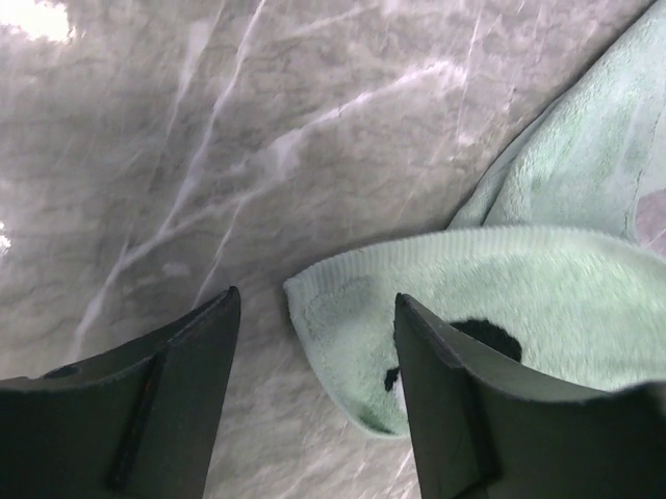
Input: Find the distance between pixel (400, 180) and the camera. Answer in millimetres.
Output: Maybe 176 millimetres.
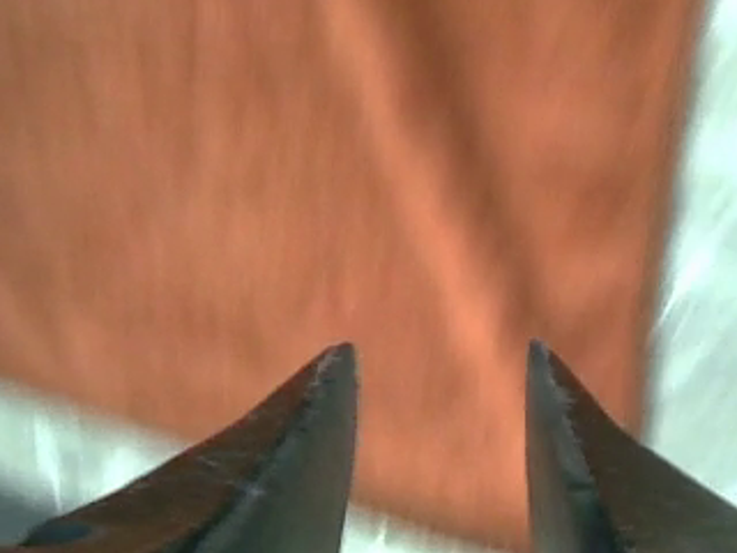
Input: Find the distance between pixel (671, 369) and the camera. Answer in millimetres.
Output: Maybe 232 millimetres.
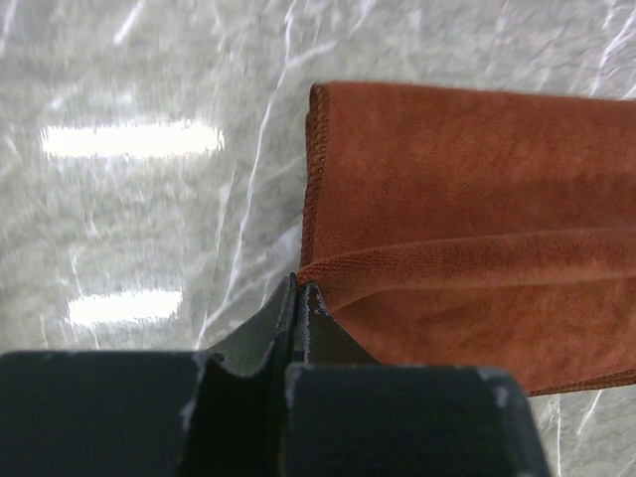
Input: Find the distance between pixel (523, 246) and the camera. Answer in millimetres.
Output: Maybe 207 millimetres.
